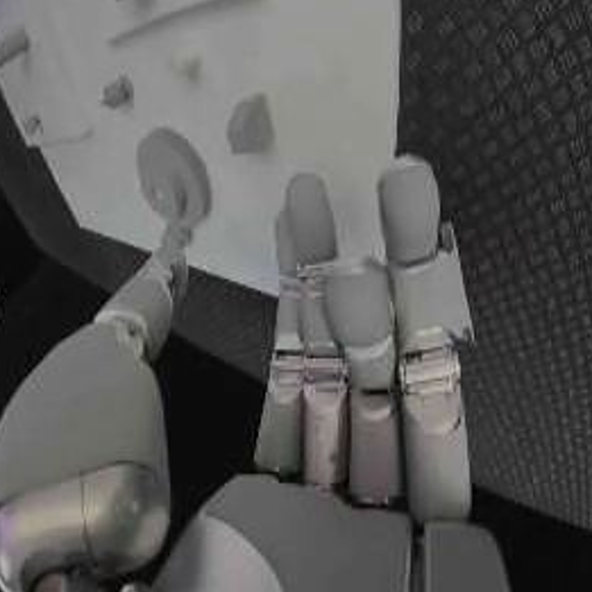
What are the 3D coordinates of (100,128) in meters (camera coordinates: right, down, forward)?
(-0.151, -0.109, 0.200)

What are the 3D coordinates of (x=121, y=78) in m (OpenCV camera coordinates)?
(-0.106, -0.112, 0.157)

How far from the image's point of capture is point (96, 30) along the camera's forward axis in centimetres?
14.0

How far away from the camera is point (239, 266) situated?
0.238 meters

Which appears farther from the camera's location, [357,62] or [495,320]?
[495,320]

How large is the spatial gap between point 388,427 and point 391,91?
0.103 metres

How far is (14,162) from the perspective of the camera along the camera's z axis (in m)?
0.351

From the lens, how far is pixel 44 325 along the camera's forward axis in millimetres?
1002

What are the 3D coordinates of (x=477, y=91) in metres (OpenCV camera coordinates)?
(0.073, -0.063, 0.102)

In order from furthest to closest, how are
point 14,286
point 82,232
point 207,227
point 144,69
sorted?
1. point 14,286
2. point 82,232
3. point 207,227
4. point 144,69

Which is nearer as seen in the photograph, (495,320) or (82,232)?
(495,320)

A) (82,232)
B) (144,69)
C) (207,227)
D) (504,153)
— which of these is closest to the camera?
(504,153)

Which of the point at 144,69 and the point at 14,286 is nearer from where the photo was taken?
the point at 144,69

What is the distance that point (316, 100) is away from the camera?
0.435ft

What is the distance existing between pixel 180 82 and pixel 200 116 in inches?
0.78

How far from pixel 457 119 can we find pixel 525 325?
101mm

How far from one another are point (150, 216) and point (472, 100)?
250mm

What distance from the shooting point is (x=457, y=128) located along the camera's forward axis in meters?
0.115

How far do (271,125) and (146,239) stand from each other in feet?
0.642

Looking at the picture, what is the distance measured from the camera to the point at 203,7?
11.8 cm

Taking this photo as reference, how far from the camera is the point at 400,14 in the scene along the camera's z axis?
97mm

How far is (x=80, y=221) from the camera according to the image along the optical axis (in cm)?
34.7

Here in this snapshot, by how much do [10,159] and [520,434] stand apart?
71.6cm
